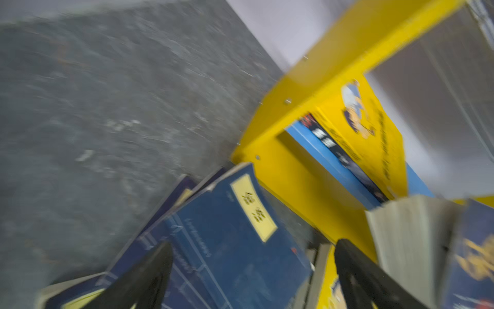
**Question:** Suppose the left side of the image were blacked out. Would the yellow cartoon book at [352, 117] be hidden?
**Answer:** no

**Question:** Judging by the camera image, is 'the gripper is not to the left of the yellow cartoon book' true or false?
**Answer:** false

